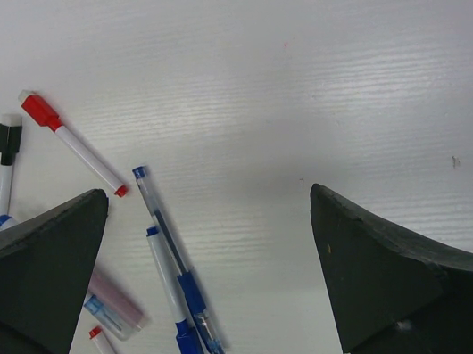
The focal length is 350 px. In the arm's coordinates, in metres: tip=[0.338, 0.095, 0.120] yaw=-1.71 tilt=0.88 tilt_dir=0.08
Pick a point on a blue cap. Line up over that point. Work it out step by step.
Blue cap: at (186, 337)
Spot straight below the gripper: (247, 175)
Offset right in the image ~ -0.044 m
Offset up in the image ~ -0.117 m
Image right, in the arm's axes = (cos(yaw), sin(yaw)) = (cos(-1.71), sin(-1.71)) = (-0.139, -0.990)
Image up, in the arm's axes = (-sin(yaw), cos(yaw)) = (0.990, -0.139)
Move = offset right * image right + offset up * image up = -0.044 * (-0.139, -0.990) + (-0.117) * (0.990, -0.139) = (-0.110, 0.060) m
New position = tip + move = (0.338, 0.095) + (-0.110, 0.060) = (0.228, 0.155) m
Length of the move = sqrt((-0.110)**2 + 0.060**2) = 0.125 m
Lined up before the move (within 0.02 m)? 0.125 >= 0.02, so no
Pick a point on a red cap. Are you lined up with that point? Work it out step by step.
Red cap: at (34, 103)
Spot straight below the gripper: (247, 175)
Offset right in the image ~ -0.158 m
Offset up in the image ~ 0.053 m
Image right, in the arm's axes = (cos(yaw), sin(yaw)) = (cos(-1.71), sin(-1.71)) = (-0.139, -0.990)
Image up, in the arm's axes = (-sin(yaw), cos(yaw)) = (0.990, -0.139)
Move = offset right * image right + offset up * image up = -0.158 * (-0.139, -0.990) + 0.053 * (0.990, -0.139) = (0.074, 0.149) m
New position = tip + move = (0.338, 0.095) + (0.074, 0.149) = (0.412, 0.244) m
Length of the move = sqrt(0.074**2 + 0.149**2) = 0.166 m
Lined up (within 0.02 m)? 0.166 >= 0.02, so no
